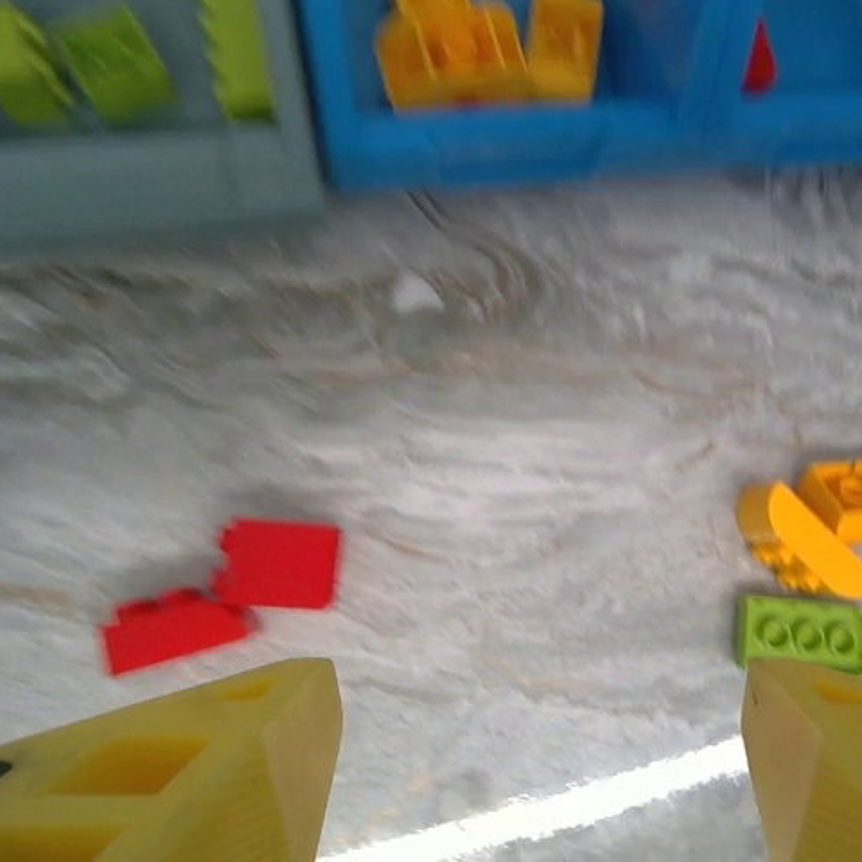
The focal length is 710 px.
- How far should I advance the hand so its fingertips are level with the grey bin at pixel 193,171?
[A] 196 millimetres
[B] 120 millimetres
- A
- What is the depth value of the green brick at pixel 823,633?
[A] 750 millimetres
[B] 314 millimetres
[C] 203 millimetres
[D] 485 millimetres
- B
- Check whether the grey bin lies right of the TCP.
[A] Yes
[B] No
- B
- Q: lateral offset of the green brick at pixel 823,633 from the end effector's fingertips.
[A] 128 millimetres to the right
[B] 128 millimetres to the left
- A
